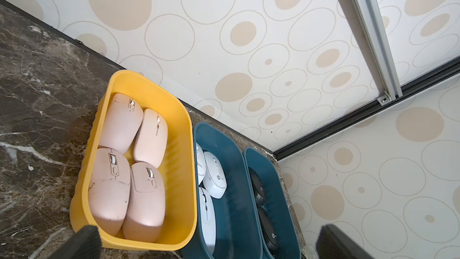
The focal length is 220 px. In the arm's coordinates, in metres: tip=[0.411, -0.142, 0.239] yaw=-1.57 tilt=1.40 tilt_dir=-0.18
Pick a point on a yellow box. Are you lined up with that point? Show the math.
Yellow box: at (185, 154)
Going straight down, the gripper lands: below the image
Offset right in the image ≈ 0.122 m
Offset up in the image ≈ 0.209 m
Image right, in the arm's axes = (cos(yaw), sin(yaw)) = (cos(-1.57), sin(-1.57)) = (0.001, -1.000)
Image up, in the arm's axes = (-sin(yaw), cos(yaw)) = (1.000, 0.001)
Move = offset right × image right + offset up × image up = 0.122 × (0.001, -1.000) + 0.209 × (1.000, 0.001) = (0.209, -0.122) m
New position = tip + move = (0.411, -0.142) + (0.209, -0.122) = (0.620, -0.264) m
Distance to move = √(0.209² + (-0.122)²) = 0.242 m
Lined up (within 0.02 m)? 0.242 ≥ 0.02, so no
